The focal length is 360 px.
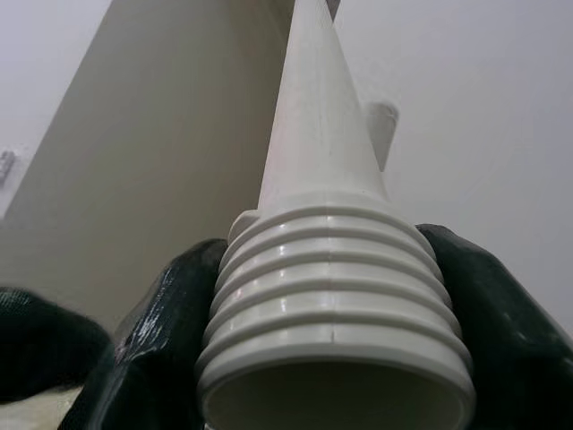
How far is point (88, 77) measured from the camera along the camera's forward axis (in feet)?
2.64

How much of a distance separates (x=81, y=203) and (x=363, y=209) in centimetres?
87.4

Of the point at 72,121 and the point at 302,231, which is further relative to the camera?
the point at 72,121

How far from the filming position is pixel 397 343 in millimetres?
54

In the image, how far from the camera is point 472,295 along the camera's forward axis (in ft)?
0.21

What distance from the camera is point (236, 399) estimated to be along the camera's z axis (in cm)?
6.6

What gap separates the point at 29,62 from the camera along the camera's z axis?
811 mm

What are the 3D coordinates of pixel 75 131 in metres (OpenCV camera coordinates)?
(-0.470, -0.180, 0.795)

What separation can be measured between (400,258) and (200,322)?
0.04 metres

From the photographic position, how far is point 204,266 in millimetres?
74

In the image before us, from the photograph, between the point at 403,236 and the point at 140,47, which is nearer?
the point at 403,236

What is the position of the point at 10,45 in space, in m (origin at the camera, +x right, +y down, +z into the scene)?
(-0.644, -0.388, 0.835)

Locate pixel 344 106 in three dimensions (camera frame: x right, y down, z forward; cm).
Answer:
(1.5, -2.8, 9.6)

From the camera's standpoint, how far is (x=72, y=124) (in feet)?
2.60

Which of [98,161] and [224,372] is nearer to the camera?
[224,372]

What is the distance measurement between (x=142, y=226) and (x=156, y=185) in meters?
0.11

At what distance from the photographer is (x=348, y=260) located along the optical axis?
5.9 centimetres

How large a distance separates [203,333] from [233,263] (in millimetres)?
13

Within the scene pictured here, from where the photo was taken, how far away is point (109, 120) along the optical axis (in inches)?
32.88

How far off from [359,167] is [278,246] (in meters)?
0.03

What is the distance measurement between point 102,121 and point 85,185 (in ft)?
0.50
